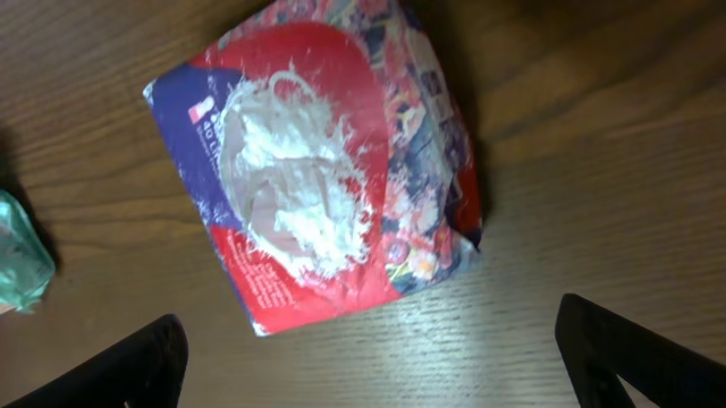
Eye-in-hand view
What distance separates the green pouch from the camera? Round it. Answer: 27 cm
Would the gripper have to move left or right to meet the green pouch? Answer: left
